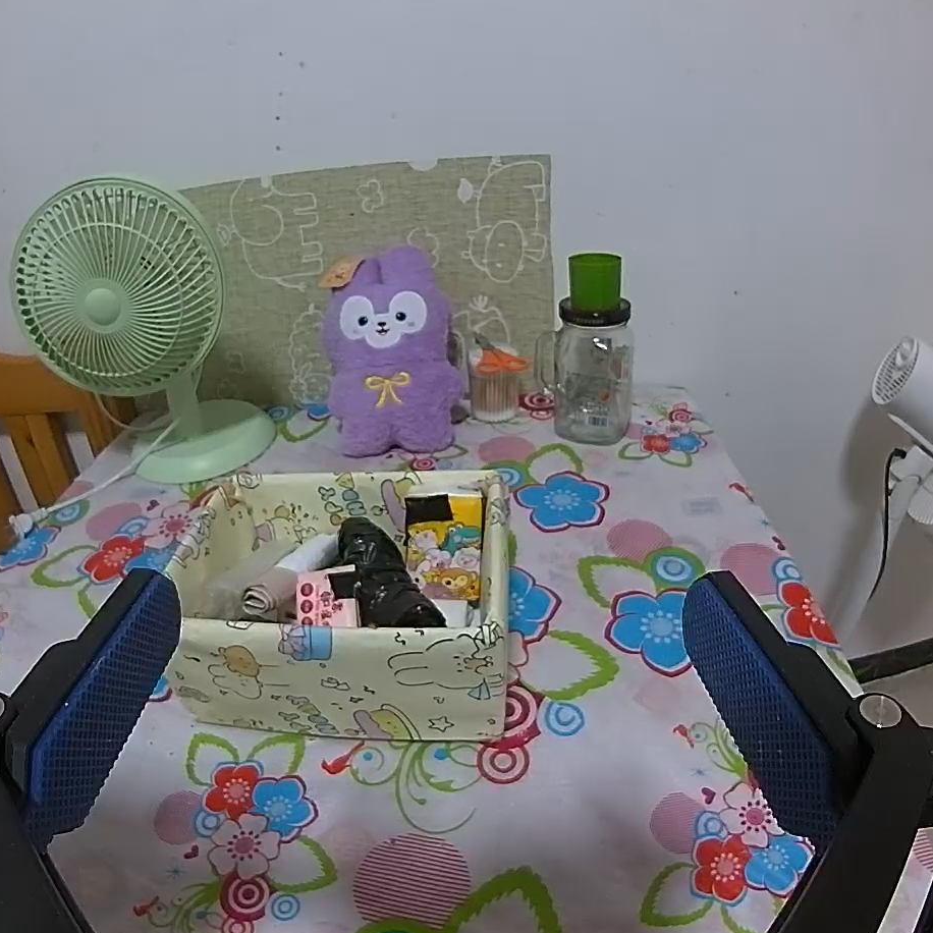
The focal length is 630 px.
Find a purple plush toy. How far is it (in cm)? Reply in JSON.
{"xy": [392, 393], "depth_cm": 62.4}
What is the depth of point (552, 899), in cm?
22.7
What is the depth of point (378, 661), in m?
0.289
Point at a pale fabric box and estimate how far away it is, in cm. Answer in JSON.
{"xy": [364, 682], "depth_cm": 29.7}
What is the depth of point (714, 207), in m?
0.652
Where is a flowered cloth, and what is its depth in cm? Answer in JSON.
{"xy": [590, 867], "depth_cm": 24.1}
